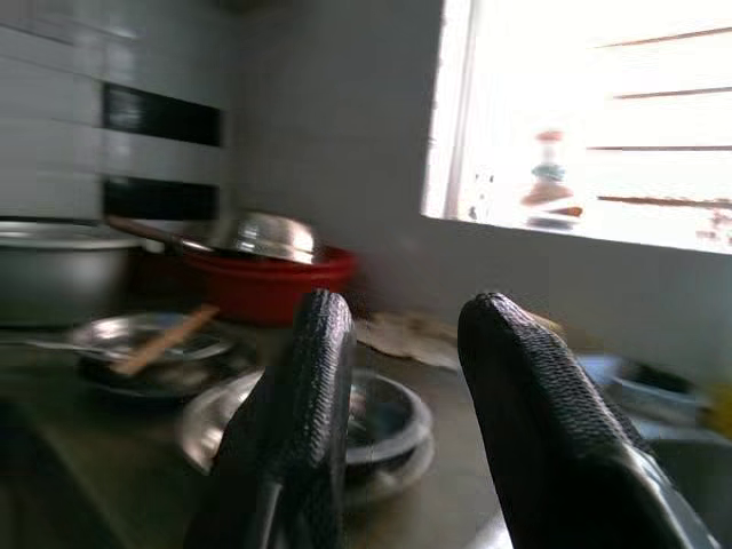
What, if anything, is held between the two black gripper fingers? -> Nothing
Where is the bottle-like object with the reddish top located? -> On the window sill
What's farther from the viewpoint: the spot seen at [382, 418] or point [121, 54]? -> point [121, 54]
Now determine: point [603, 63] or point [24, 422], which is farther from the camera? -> point [603, 63]
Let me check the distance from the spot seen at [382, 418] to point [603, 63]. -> 754 mm
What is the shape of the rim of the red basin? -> Round
